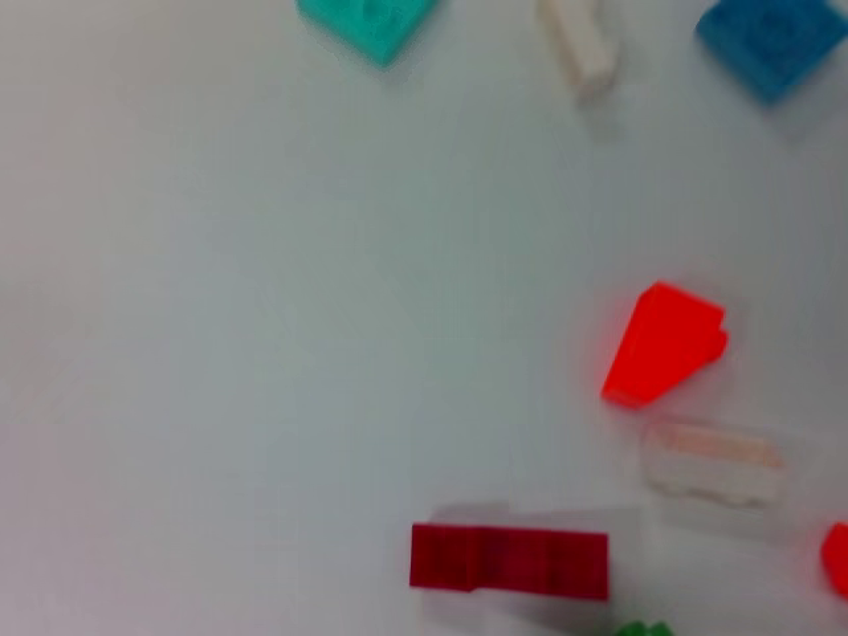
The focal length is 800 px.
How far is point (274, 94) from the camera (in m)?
0.234
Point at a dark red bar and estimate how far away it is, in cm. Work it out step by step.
Position in the image: (510, 558)
Edges: (412, 553), (608, 567)
Size in the image = sqrt((608 - 412)^2 + (567 - 553)^2) = 196 px
Actual size ≈ 4.8 cm
Depth = focal length * actual size / size in the image = 800 * 4.8 / 196 = 19.6 cm
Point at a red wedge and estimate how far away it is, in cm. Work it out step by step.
Position in the image: (661, 346)
Edges: (648, 403), (693, 294)
Size in the image = sqrt((693 - 648)^2 + (403 - 294)^2) = 118 px
Actual size ≈ 3.0 cm
Depth = focal length * actual size / size in the image = 800 * 3.0 / 118 = 20.3 cm
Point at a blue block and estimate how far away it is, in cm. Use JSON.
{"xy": [777, 45], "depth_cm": 22.7}
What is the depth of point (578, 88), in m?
0.232
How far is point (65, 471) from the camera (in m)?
0.208
